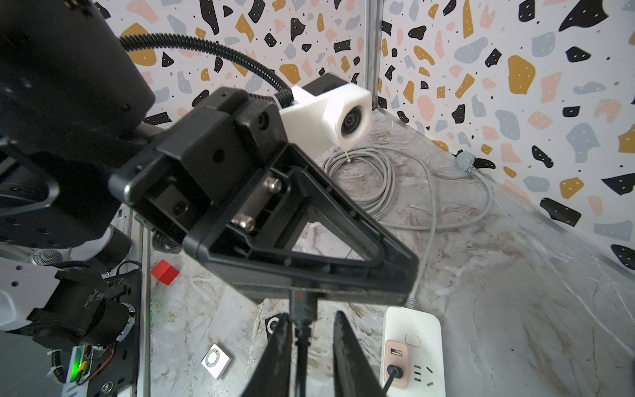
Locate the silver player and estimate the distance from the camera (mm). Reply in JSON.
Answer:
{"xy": [215, 361], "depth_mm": 341}

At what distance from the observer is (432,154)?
1.797 ft

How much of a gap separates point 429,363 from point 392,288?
0.947 ft

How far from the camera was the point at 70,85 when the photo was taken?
9.2 cm

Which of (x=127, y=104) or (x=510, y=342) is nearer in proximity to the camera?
(x=127, y=104)

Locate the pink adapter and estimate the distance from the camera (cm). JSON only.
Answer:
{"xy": [397, 359], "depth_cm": 25.3}

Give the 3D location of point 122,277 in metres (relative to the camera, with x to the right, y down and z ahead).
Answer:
(-0.379, 0.149, 0.442)

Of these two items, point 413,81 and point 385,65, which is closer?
point 413,81

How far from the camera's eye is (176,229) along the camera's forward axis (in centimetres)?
9.2

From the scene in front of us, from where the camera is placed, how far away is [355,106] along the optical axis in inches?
5.39

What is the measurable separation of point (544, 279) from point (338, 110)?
44.3cm

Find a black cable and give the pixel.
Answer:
(302, 343)

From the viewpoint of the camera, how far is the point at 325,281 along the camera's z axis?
8.0 centimetres

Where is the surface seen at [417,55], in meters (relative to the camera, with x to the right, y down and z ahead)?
(0.252, -0.316, 0.532)

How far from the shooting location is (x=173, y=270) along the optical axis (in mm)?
441

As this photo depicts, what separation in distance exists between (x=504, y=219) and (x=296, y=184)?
1.592ft

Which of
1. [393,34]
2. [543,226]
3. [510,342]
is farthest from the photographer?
[393,34]

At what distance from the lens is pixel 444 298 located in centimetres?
35.2

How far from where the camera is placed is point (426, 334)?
0.303 metres

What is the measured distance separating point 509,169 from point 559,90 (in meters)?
0.153
